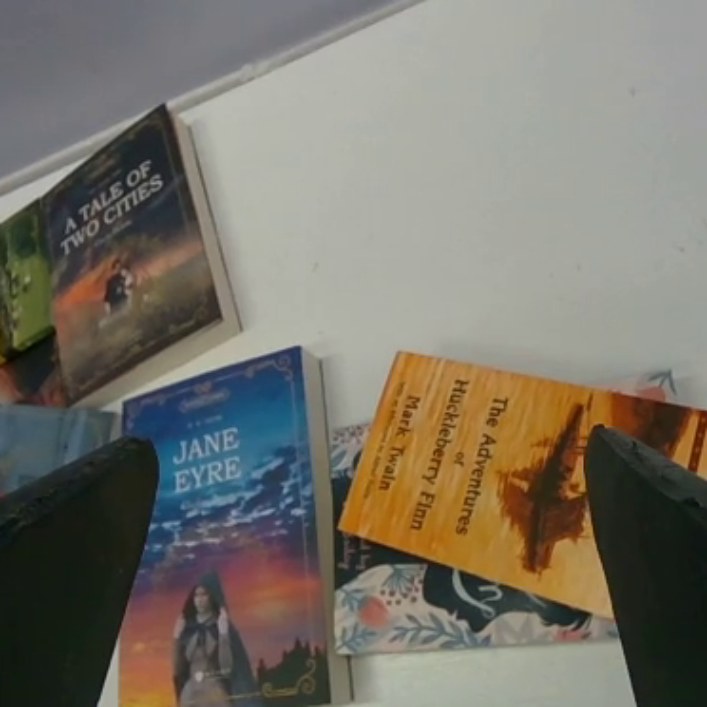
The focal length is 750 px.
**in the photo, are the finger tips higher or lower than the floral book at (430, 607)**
higher

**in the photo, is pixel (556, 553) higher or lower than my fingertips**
lower

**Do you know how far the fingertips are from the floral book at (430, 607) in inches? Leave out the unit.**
10.5

